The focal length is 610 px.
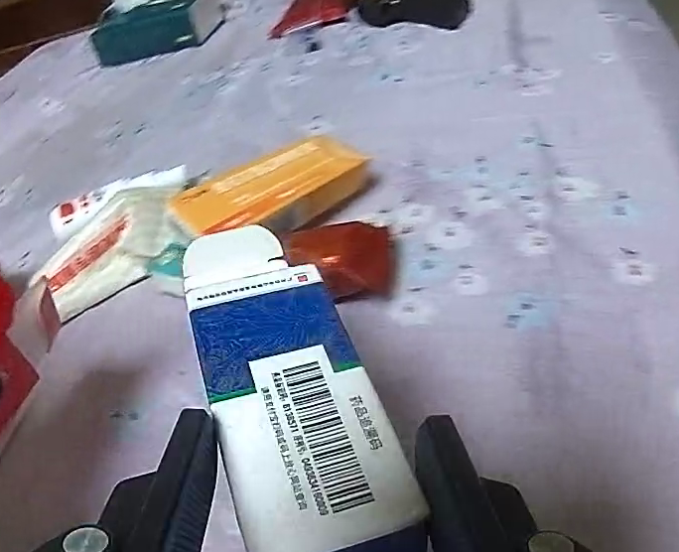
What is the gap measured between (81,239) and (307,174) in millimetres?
136

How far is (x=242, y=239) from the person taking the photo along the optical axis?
0.168 metres

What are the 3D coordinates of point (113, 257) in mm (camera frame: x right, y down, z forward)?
(-131, -10, 338)

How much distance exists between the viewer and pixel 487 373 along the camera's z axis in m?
0.242

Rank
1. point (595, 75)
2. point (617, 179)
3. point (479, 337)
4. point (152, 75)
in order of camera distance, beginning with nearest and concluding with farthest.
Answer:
point (479, 337) < point (617, 179) < point (595, 75) < point (152, 75)

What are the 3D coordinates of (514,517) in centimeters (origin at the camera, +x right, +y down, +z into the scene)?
(2.7, 3.7, 8.6)

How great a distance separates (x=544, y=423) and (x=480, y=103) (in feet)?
0.852

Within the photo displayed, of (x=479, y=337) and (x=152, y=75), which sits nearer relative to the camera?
(x=479, y=337)

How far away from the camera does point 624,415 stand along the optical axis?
0.682 ft

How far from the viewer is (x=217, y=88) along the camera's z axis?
0.536 meters

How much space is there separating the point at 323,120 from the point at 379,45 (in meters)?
0.137

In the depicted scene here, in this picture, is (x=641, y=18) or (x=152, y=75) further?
(x=152, y=75)

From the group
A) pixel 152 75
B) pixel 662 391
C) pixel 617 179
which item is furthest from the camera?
pixel 152 75

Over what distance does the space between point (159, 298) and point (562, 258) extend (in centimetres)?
21.4

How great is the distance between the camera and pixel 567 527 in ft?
0.601

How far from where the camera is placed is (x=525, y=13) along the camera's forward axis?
517mm

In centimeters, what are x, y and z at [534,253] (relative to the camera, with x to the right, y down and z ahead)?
(9.5, -1.1, 28.5)

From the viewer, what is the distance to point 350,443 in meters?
0.112

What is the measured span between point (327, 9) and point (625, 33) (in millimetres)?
301

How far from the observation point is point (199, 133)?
1.548ft

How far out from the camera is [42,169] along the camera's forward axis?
50.6 cm

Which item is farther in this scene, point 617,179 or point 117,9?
point 117,9

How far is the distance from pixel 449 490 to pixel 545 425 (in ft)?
0.448
